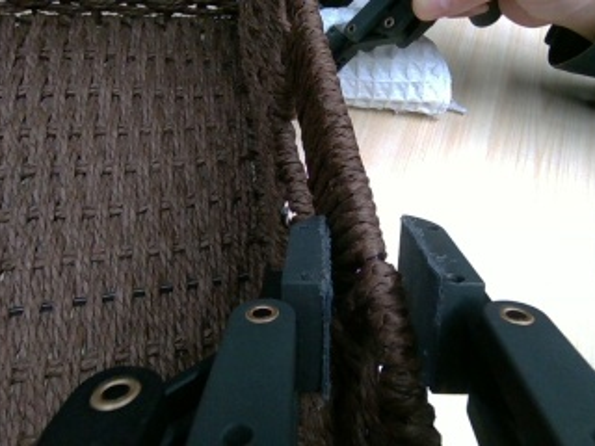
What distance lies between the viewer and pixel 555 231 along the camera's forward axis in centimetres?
24.6

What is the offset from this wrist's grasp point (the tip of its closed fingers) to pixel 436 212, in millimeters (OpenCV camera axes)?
(67, -14, 131)

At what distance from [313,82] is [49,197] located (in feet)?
0.509

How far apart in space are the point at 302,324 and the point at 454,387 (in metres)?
0.032

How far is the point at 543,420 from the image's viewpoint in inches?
1.85

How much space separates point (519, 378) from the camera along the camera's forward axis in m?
0.054

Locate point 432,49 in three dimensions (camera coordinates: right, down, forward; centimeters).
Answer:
(9.0, -11.6, 26.1)

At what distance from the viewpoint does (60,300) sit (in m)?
0.195

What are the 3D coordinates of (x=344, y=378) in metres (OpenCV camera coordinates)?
(0.012, 0.038, 0.097)

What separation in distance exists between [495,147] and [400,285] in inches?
8.98

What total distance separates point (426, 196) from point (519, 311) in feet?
0.616

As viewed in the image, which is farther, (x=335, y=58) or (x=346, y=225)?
(x=335, y=58)

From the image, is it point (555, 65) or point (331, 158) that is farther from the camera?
point (555, 65)

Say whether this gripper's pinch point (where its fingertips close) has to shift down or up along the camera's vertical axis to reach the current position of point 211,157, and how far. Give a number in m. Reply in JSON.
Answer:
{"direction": "up", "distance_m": 0.045}

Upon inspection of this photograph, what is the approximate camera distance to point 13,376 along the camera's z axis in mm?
179

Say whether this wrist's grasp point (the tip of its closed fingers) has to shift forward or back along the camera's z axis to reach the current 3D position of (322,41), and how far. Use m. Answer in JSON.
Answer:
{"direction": "forward", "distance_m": 0.041}

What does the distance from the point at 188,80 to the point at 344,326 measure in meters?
0.209

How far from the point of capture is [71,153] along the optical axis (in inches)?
8.94

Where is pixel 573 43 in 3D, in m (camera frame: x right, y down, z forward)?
(0.187, -0.122, 0.257)

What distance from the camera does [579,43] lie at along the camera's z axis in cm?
25.5

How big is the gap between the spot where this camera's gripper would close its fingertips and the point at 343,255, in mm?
12

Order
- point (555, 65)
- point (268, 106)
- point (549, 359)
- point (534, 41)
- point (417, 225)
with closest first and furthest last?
point (549, 359) < point (417, 225) < point (268, 106) < point (555, 65) < point (534, 41)

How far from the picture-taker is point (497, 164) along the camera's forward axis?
26.8 centimetres

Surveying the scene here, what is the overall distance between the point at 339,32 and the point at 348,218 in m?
0.159

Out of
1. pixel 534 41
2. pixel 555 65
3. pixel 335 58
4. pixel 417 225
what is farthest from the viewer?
pixel 534 41

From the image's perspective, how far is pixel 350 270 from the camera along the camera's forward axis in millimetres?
100

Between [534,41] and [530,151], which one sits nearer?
[530,151]
